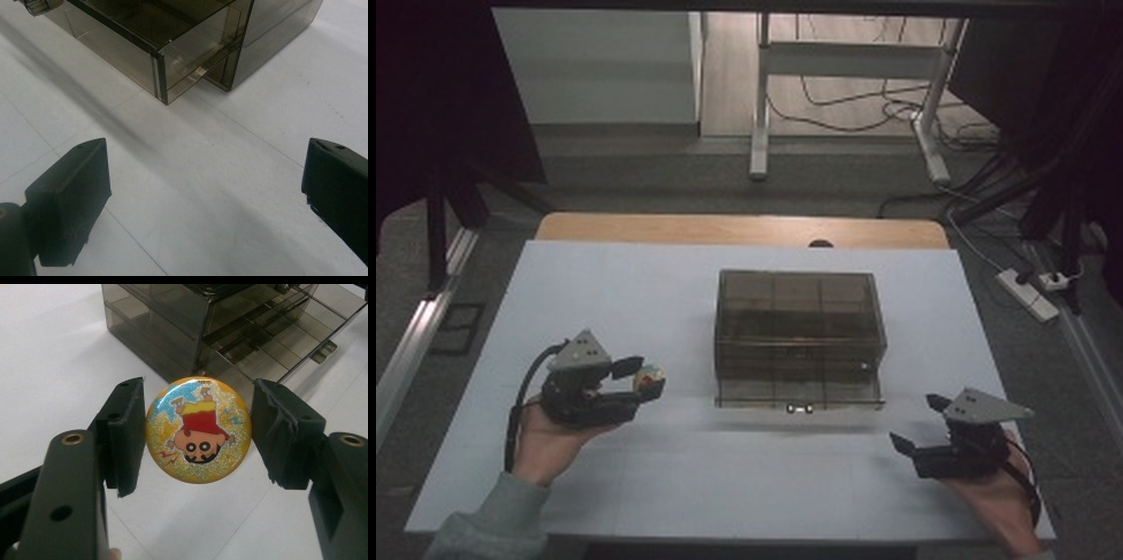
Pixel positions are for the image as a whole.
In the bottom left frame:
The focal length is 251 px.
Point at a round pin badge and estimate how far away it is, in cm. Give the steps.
Location: (198, 429)
Endpoints: (199, 376), (199, 482)
Apparent size = 482 - 376 = 106 px
True size ≈ 4.1 cm
Depth = focal length × true size / apparent size = 251 × 4.1 / 106 = 9.7 cm
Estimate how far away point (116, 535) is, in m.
0.173
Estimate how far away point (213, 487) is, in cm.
20.2
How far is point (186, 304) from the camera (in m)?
0.178
